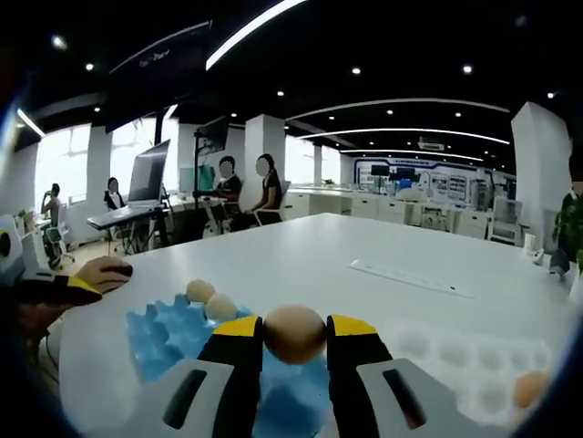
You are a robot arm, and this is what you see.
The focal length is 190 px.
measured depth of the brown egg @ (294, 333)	0.092 m.
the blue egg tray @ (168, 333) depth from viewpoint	0.154 m.
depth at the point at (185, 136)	3.895 m.
